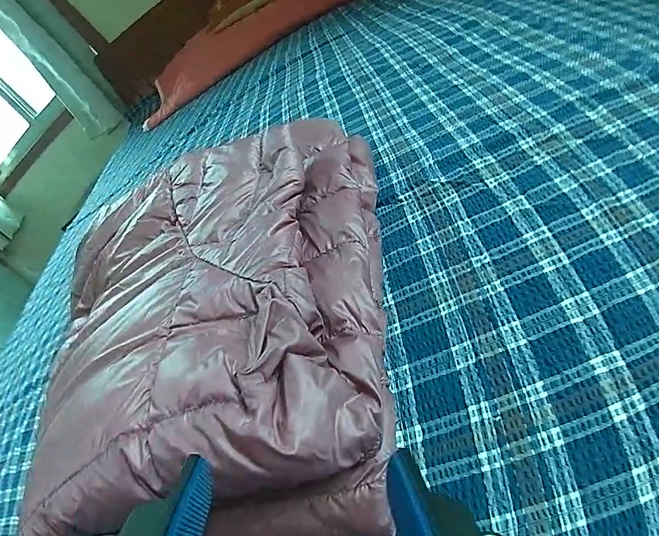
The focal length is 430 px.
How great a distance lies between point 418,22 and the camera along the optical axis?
65.3cm

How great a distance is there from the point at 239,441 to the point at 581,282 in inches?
6.79

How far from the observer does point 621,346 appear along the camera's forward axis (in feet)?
0.512

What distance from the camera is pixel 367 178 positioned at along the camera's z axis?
31.8cm

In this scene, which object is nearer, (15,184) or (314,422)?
(314,422)

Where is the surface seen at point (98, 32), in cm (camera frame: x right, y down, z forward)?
(-101.7, -116.2, 160.3)

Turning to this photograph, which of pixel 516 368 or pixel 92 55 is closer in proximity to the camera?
pixel 516 368

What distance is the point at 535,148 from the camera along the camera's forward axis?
277mm

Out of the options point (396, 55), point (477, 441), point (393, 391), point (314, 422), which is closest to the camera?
point (314, 422)

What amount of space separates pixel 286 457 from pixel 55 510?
0.120m

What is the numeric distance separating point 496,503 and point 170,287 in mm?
187

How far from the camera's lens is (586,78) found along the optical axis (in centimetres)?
31.2

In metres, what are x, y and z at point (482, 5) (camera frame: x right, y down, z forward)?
(0.256, -0.454, 0.602)

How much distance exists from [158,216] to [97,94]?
67.71 inches

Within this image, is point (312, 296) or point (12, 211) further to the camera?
point (12, 211)

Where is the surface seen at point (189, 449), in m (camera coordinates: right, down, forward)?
(-0.048, 0.061, 0.133)

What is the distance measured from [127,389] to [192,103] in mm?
1300

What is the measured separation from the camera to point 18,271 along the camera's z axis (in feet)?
7.411

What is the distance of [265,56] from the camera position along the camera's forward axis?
1.161 meters

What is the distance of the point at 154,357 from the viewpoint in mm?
176

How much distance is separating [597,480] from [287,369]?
4.89 inches

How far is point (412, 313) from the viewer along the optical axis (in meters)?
0.233

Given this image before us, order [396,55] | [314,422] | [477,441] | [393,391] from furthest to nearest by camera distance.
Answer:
[396,55] > [393,391] > [477,441] > [314,422]
